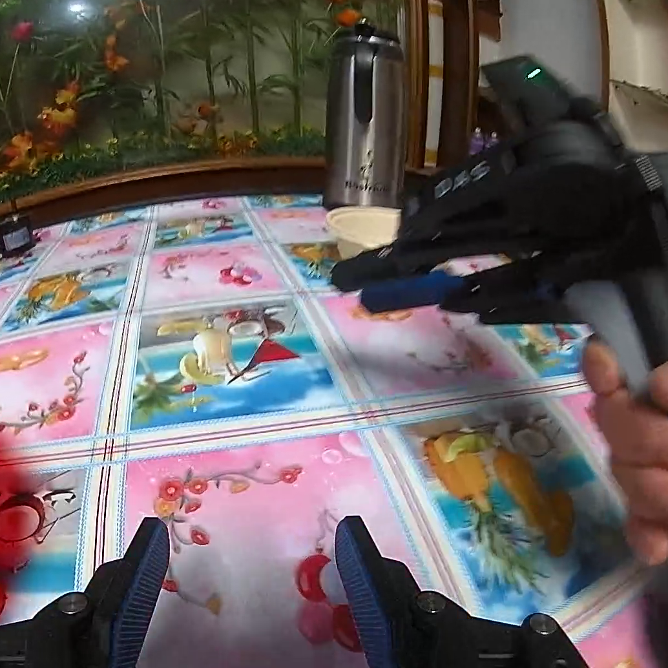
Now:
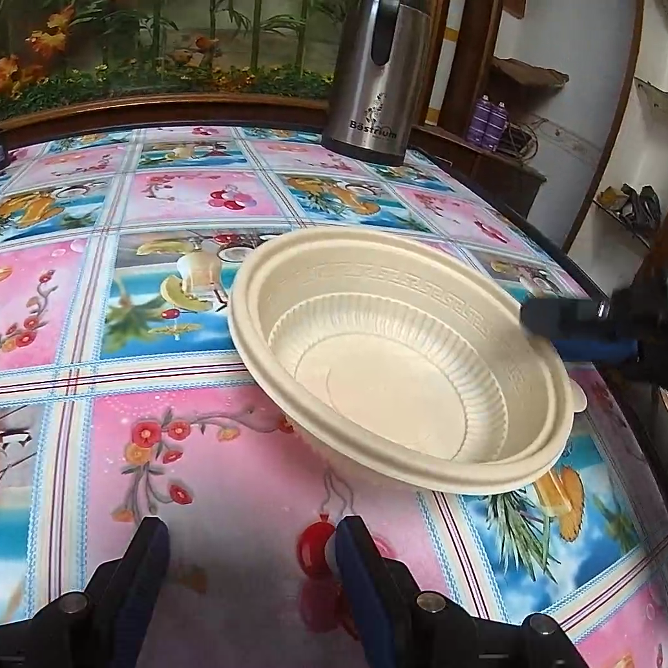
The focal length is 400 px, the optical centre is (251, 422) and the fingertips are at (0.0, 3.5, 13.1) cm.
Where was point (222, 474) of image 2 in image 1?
[234, 519]
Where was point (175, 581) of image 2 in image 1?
[195, 604]
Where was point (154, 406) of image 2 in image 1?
[177, 467]
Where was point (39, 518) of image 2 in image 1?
[83, 559]
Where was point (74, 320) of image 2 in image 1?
[107, 396]
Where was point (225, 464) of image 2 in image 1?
[236, 511]
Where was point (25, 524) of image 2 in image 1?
[72, 565]
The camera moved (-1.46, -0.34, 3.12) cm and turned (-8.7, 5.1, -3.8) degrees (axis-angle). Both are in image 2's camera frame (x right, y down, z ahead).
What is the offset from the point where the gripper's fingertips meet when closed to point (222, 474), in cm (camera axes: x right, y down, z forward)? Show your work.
Match in image 1: (234, 519)
Lens distortion: small
With the camera's turn undone = (234, 519) rotated by (8.7, -5.1, 3.8) degrees = (195, 455)
Disparity in x = 195 − 222 = -27 px
Pixels from centre = 195 − 251 = -56 px
Depth = (focal length × move right − pixels from centre × move ahead) ÷ disparity = (400 × (-1.46) − (-56) × 3.12) ÷ (-27) = (-584 − (-174.72)) ÷ (-27) = -409.28 ÷ (-27) = 15.2 cm
Right of the camera = (x − centre x) × depth ÷ focal length = (222 − 251) × 15.2 ÷ 400 = -1.1 cm
Down from the camera = (y − centre y) × depth ÷ focal length = (474 − 422) × 15.2 ÷ 400 = 2.0 cm
Offset = (right, down, depth) − fingertips = (-1.1, 2.0, 15.2) − (0.0, 3.5, 13.1) = (-1.1, -1.5, 2.1) cm
If I closed now, would that point be between the fingertips? no
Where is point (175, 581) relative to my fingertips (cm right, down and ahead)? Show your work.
Match in image 1: (195, 604)
Lens distortion: too large to triangulate
Estimated depth ≈ 11.9 cm
Right of the camera ≈ -2.4 cm
Down from the camera ≈ 5.1 cm
Offset = (right, down, depth) − fingertips = (-2.4, 5.1, 11.9) − (0.0, 3.5, 13.1) = (-2.4, 1.6, -1.2) cm
If I closed now, would that point be between the fingertips? maybe
